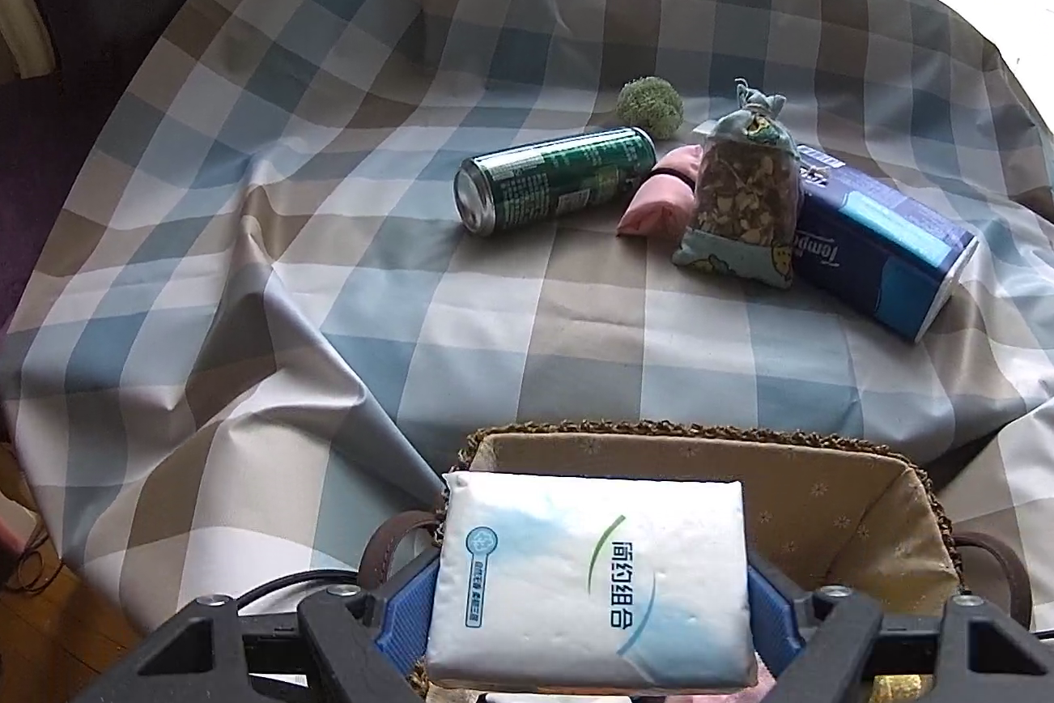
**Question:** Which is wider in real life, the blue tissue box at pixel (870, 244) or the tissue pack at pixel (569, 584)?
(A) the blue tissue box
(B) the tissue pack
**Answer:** (A)

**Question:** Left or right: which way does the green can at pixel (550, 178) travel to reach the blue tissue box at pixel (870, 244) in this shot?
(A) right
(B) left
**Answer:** (A)

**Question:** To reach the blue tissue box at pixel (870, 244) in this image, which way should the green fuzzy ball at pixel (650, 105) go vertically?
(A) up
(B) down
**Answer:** (B)

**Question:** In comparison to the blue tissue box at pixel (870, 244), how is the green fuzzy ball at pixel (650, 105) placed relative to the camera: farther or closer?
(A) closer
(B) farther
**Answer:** (B)

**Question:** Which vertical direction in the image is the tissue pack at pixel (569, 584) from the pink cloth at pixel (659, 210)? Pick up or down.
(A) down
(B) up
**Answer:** (A)

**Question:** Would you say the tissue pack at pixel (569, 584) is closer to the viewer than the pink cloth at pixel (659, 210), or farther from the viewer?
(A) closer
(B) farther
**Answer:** (A)

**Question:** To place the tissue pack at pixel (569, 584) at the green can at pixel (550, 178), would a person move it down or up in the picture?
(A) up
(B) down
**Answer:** (A)

